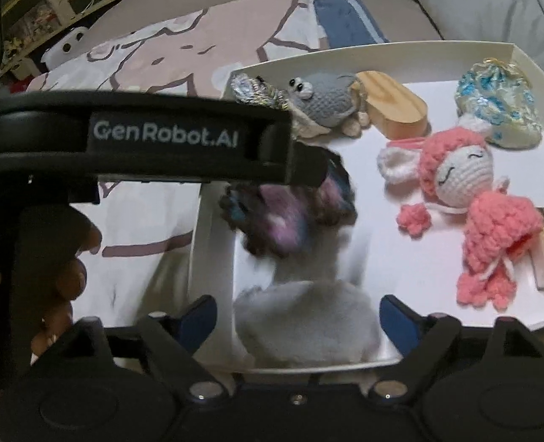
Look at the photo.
Could you tell me how far apart point (520, 92) and point (501, 18) really are?
A: 9.2 inches
B: 1.7 inches
C: 5.2 inches
D: 3.0 inches
C
Next: point (518, 419) or point (294, 88), which is closer to the camera?
A: point (518, 419)
B: point (294, 88)
A
Determine whether point (350, 127) is positioned at a distance of less than 5 inches from the camera.
A: No
B: Yes
A
Give an estimate of the distance between point (518, 419) and point (294, 88).
A: 36.4 inches
B: 10.1 inches
C: 19.1 inches
B
Need depth of point (227, 71) from the camera.
A: 7.0 inches
B: 14.4 inches
B
Let me know the depth of point (501, 18).
A: 17.8 inches
B: 4.9 inches
C: 2.6 inches
D: 9.3 inches
D
depth of point (520, 92)
A: 19.0 inches
B: 8.0 inches
C: 12.3 inches
B
At what distance from the camera does point (311, 358) appear?
A: 3.8 inches
B: 6.5 inches
B
